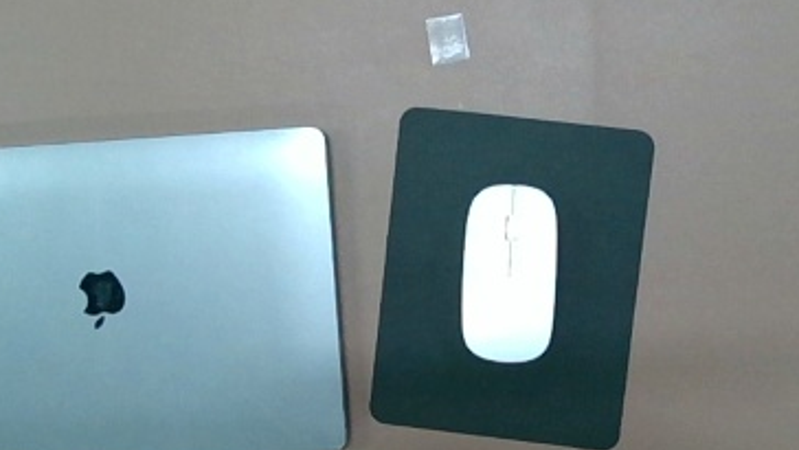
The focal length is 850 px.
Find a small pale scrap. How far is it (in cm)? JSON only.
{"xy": [448, 49], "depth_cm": 54.6}
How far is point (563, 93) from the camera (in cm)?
54.4
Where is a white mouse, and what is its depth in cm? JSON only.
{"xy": [512, 225], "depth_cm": 53.4}
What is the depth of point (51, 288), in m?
0.561
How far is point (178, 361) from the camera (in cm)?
55.7
